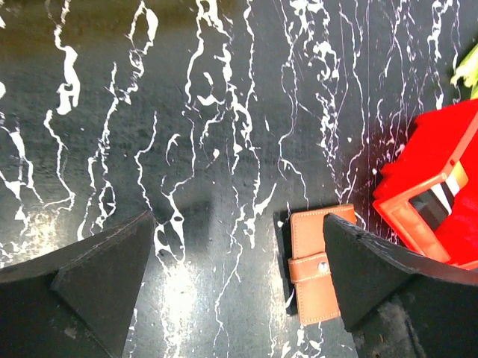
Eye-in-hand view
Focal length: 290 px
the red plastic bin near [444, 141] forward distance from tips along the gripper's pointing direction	13.9 cm
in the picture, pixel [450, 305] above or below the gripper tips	Below
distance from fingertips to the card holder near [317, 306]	17.3 cm
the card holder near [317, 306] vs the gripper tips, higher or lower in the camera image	Lower
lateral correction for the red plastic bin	Right
